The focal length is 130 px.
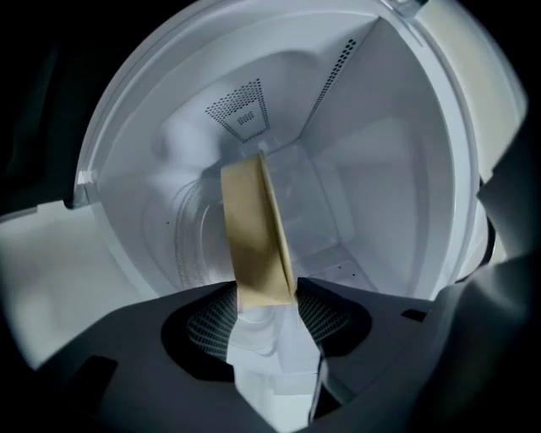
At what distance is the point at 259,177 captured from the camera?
117 millimetres

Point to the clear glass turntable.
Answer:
[189, 245]

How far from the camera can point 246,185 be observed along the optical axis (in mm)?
116

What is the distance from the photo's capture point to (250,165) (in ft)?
0.395

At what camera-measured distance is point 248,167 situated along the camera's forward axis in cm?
12.0

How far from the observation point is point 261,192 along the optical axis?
0.113m

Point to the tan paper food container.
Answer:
[254,237]
